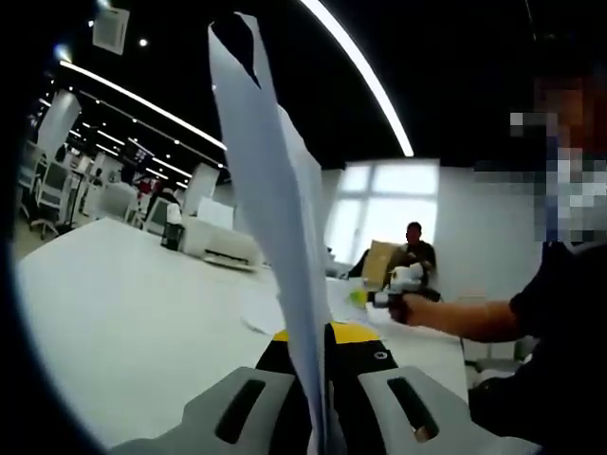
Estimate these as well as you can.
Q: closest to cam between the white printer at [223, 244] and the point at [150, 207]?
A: The white printer at [223, 244].
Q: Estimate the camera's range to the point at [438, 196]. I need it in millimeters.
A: Around 2408 mm.
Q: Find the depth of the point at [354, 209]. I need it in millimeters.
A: Around 3138 mm.
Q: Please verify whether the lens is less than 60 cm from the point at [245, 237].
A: No.
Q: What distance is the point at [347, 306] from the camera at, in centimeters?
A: Around 47.3 cm.
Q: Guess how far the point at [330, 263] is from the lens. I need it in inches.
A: Around 112.3 in.
